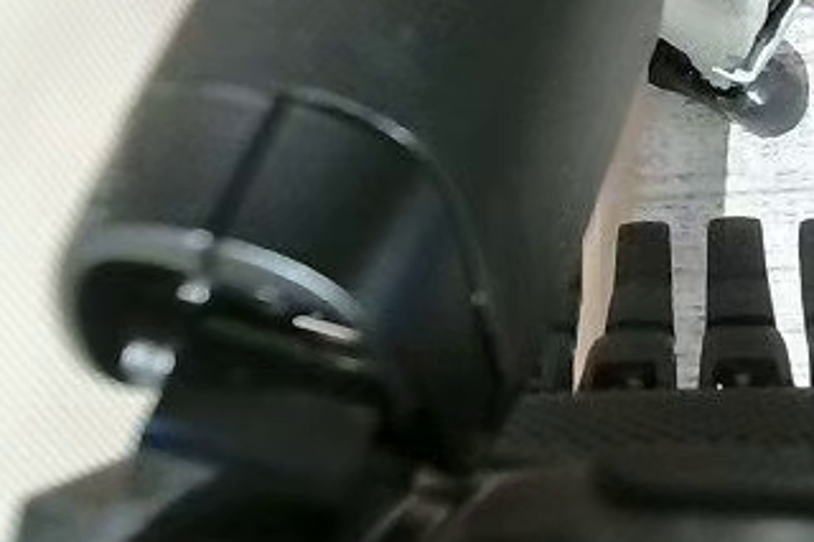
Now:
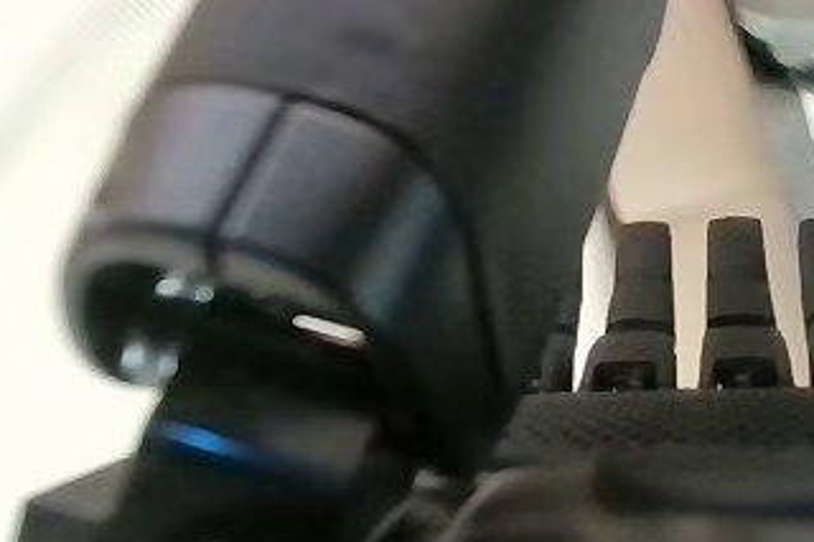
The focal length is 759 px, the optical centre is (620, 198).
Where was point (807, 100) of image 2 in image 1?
[733, 131]
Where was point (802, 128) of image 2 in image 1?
[720, 156]
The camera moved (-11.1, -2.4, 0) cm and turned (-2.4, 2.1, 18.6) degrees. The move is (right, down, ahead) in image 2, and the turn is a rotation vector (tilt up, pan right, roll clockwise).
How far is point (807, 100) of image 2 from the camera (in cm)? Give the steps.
Match in image 1: (733, 131)
Lens distortion: small
Corrected for the turn = (733, 131) rotated by (2.4, -2.1, -18.6) degrees = (673, 72)
Disparity in x = 673 - 807 = -134 px
Pixels from centre = 673 - 620 = 53 px
Depth = (focal length * move right - pixels from centre * move ahead) / disparity = (759 * (-11.1) - 53 * 0) / (-134) = (-8424.9 - 0) / (-134) = -8424.9 / (-134) = 62.9 cm
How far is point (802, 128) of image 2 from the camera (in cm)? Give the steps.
Match in image 1: (720, 156)
Lens distortion: small
Corrected for the turn = (720, 156) rotated by (2.4, -2.1, -18.6) degrees = (669, 99)
Disparity in x = 669 - 802 = -133 px
Pixels from centre = 669 - 620 = 49 px
Depth = (focal length * move right - pixels from centre * move ahead) / disparity = (759 * (-11.1) - 49 * 0) / (-133) = (-8424.9 - 0) / (-133) = -8424.9 / (-133) = 63.3 cm
